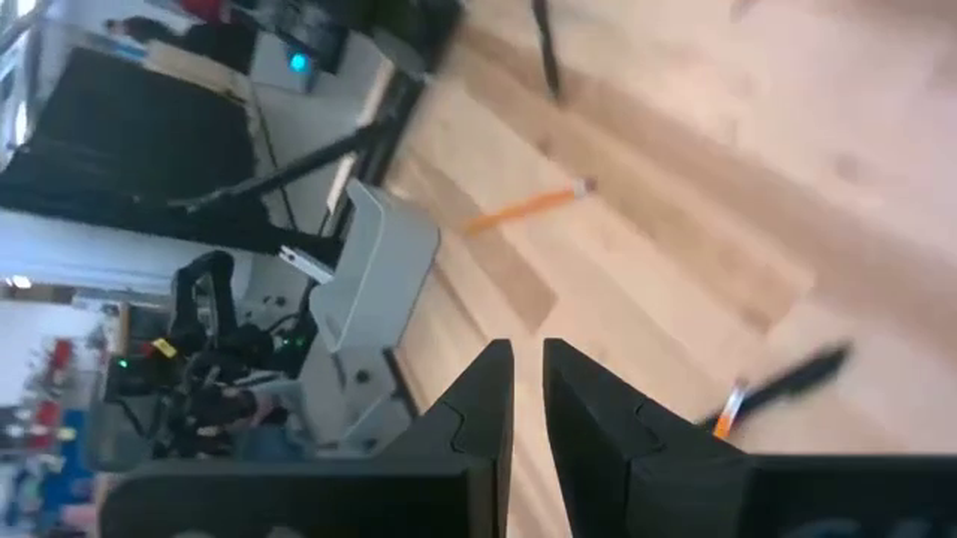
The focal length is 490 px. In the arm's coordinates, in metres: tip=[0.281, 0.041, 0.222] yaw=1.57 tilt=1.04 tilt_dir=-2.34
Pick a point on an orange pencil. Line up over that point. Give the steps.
Orange pencil: pixel (557, 199)
Going straight down, the gripper lands at: (851, 388)
Error right in the image ≈ -0.193 m
Error up in the image ≈ 0.176 m
Image right, in the arm's axes = (cos(yaw), sin(yaw)) = (cos(1.57), sin(1.57)) = (0.001, 1.000)
Image up, in the arm's axes = (-sin(yaw), cos(yaw)) = (-1.000, 0.001)
Move = error right × image right + error up × image up = -0.193 × (0.001, 1.000) + 0.176 × (-1.000, 0.001) = (-0.176, -0.193) m
Goal = tip + move = (0.281, 0.041) + (-0.176, -0.193) = (0.105, -0.152) m
Length of the move = √((-0.176)² + (-0.193)²) = 0.261 m
Lined up before moving (within 0.02 m)? 0.261 ≥ 0.02, so no
